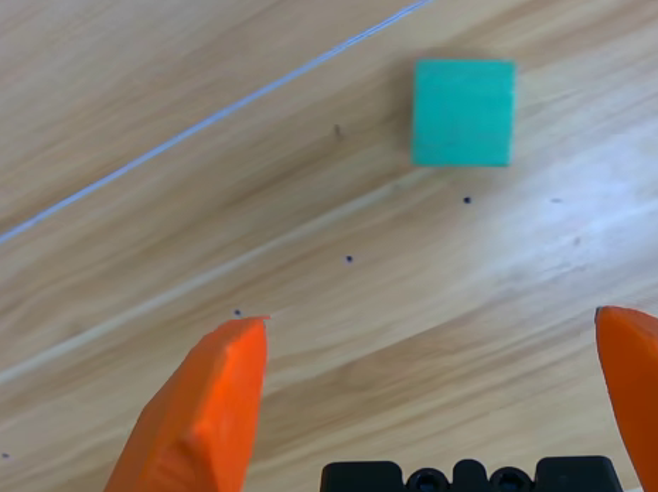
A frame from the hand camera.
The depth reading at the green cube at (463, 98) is 8.7 in.
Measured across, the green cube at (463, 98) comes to 1.6 in.
